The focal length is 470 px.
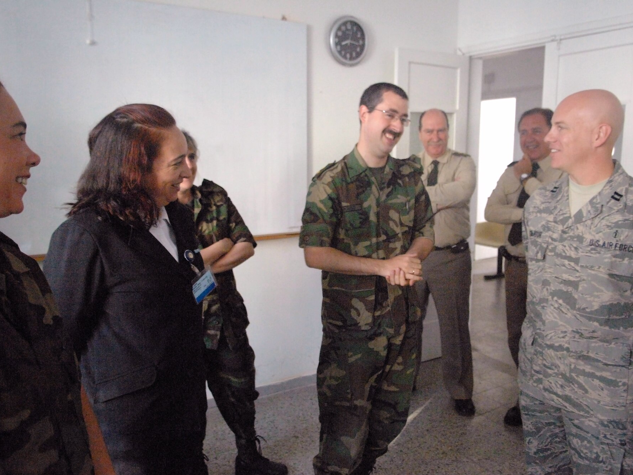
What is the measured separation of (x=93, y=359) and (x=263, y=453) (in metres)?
1.59

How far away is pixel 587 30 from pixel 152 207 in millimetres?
3170

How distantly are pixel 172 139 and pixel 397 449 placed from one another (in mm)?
2070

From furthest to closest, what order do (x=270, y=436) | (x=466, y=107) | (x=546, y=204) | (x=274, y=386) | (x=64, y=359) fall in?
1. (x=466, y=107)
2. (x=274, y=386)
3. (x=270, y=436)
4. (x=546, y=204)
5. (x=64, y=359)

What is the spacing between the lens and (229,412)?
7.21 feet

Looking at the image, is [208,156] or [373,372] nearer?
[373,372]

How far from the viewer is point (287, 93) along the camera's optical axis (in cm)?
300

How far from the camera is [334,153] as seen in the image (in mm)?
3305

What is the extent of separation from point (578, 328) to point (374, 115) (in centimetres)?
110

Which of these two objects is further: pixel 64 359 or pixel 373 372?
pixel 373 372

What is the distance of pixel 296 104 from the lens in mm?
3053

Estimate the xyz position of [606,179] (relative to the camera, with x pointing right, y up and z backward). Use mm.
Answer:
(1055, 211, -1728)

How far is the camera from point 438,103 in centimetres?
367

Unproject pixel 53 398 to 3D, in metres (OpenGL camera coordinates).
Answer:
(-0.46, -0.28, -0.83)

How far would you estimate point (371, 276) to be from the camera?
6.24 ft

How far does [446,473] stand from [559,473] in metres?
0.62

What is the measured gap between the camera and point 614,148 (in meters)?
3.16

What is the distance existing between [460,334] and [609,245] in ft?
4.50

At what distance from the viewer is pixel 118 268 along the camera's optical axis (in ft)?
3.88

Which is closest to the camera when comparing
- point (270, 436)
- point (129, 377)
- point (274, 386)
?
point (129, 377)

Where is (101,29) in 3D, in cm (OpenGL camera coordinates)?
(-109, 105, -240)

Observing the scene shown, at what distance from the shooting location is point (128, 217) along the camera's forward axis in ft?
3.98

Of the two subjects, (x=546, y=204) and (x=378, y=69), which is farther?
(x=378, y=69)
